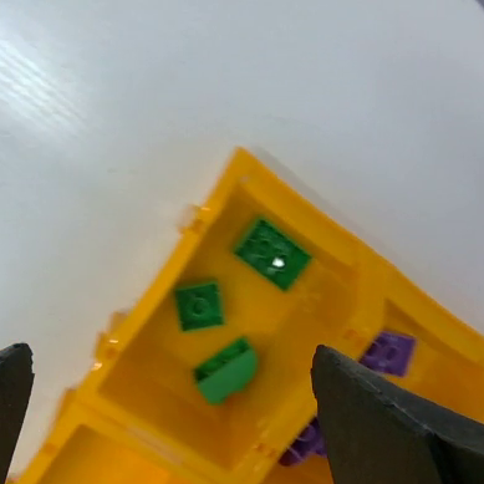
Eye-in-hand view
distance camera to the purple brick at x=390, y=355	35.8 centimeters
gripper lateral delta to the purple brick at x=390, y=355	Right 15.3 centimeters
